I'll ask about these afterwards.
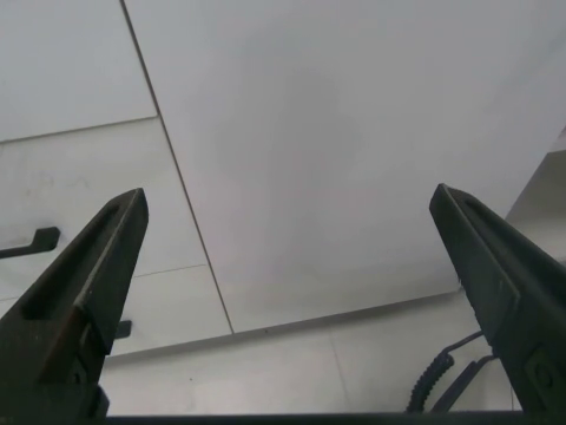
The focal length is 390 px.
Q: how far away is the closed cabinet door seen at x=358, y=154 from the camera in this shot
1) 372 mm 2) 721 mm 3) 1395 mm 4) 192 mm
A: 1)
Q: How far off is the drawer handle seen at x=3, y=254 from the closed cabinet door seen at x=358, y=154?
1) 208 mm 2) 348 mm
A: 2)
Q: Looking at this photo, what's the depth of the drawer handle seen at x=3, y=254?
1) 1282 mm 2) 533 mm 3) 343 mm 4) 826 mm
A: 3)
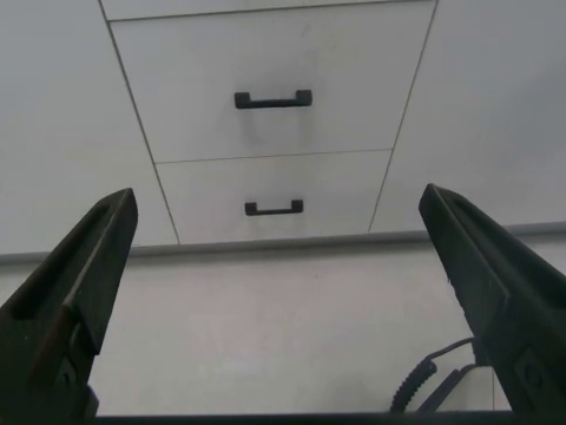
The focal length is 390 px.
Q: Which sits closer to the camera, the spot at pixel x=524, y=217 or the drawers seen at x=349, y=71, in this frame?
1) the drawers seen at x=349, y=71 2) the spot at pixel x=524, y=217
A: 1)
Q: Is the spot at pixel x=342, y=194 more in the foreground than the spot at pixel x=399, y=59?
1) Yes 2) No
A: 2)
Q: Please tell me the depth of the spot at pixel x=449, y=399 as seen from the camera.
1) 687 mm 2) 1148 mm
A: 1)
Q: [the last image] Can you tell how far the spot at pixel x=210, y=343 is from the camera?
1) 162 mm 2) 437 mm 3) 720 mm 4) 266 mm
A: 3)
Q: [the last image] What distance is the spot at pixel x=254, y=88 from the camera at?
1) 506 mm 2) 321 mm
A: 1)
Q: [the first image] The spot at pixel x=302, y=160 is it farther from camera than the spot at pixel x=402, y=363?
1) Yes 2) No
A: 2)
